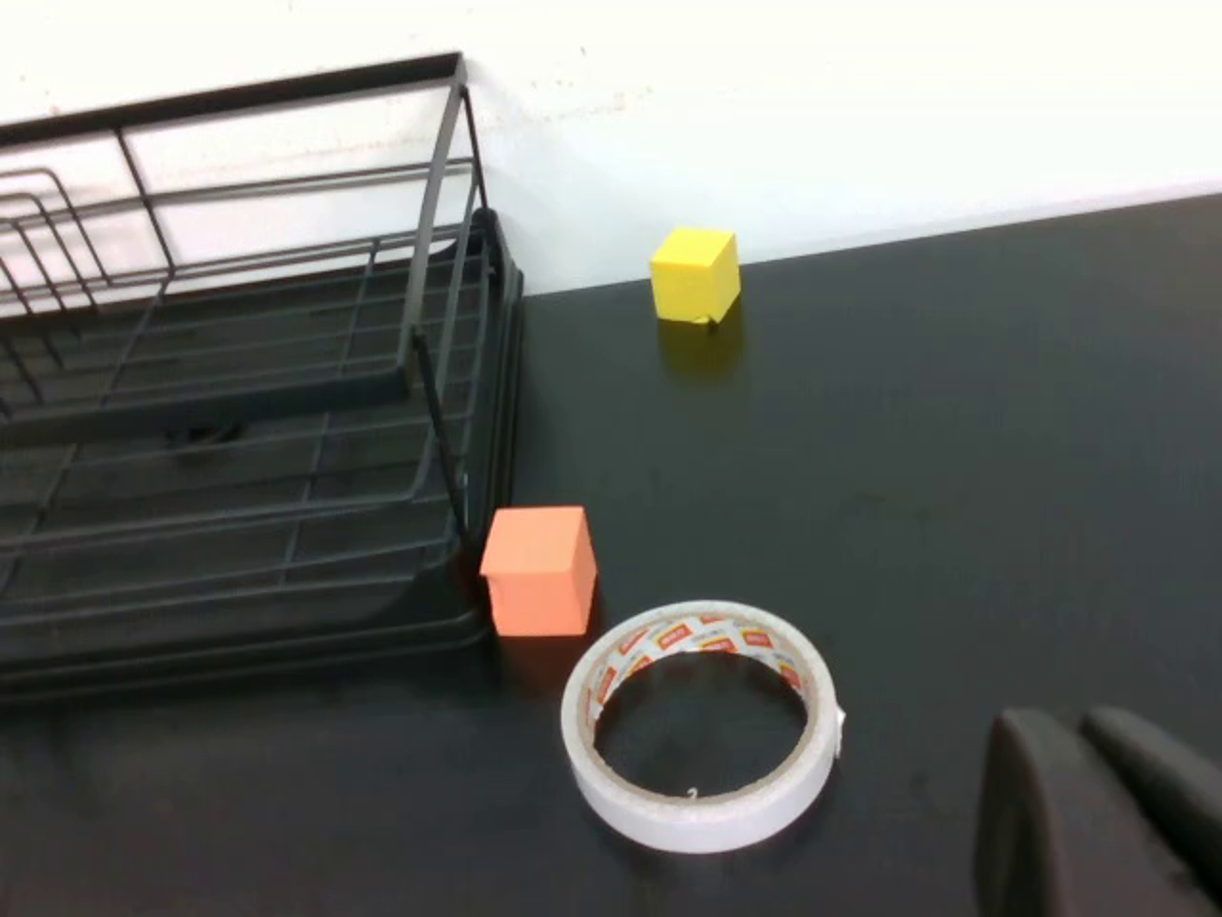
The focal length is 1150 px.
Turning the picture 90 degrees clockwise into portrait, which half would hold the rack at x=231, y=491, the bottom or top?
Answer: Top.
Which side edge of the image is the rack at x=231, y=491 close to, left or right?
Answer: Left.
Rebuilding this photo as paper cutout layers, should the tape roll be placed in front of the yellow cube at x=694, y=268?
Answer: Yes.
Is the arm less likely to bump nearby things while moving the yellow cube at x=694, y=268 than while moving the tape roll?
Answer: Yes.
